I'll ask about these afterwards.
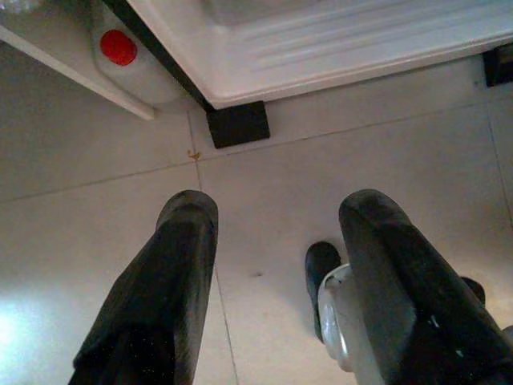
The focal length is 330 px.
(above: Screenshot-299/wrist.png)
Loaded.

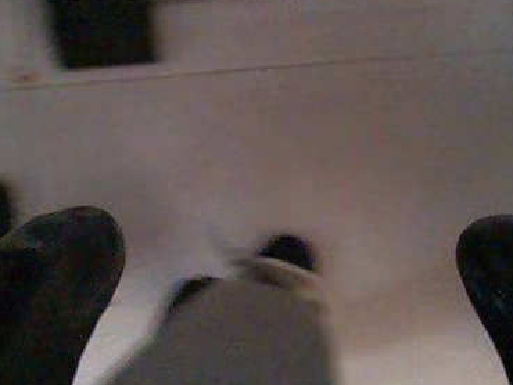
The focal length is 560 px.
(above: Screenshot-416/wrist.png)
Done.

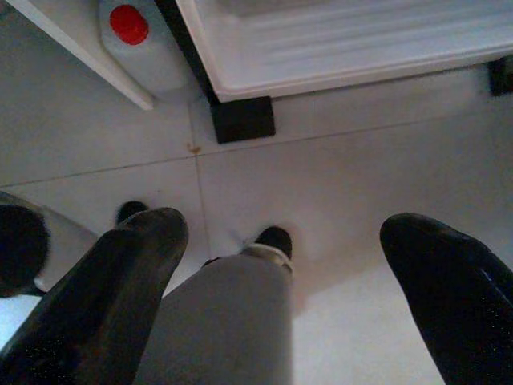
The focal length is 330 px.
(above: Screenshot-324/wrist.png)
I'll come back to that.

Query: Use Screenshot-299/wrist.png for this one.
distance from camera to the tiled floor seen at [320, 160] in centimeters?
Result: 63.1cm.
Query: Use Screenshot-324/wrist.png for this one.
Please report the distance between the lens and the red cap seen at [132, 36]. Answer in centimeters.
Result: That's 42.4cm.
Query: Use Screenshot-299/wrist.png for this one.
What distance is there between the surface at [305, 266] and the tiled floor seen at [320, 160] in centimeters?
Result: Somewhere around 20.4cm.
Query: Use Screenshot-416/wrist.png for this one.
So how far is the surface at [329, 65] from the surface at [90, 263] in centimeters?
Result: 53.1cm
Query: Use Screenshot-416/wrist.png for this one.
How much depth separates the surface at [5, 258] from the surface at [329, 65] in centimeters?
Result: The gap is 51.4cm.
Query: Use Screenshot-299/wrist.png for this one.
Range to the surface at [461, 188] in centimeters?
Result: I'd estimate 61.5cm.
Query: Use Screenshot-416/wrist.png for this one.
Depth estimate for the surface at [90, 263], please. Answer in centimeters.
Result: Around 8.7cm.
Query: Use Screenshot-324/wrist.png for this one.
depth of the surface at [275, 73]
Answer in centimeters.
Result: Around 55.4cm.
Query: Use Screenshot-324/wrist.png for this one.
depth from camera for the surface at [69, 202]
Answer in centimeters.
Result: Roughly 60.8cm.
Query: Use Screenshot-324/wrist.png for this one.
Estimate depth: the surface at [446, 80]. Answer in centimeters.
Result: It's about 57.1cm away.
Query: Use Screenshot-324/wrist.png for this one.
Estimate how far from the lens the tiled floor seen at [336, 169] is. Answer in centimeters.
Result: The depth is 59.0cm.
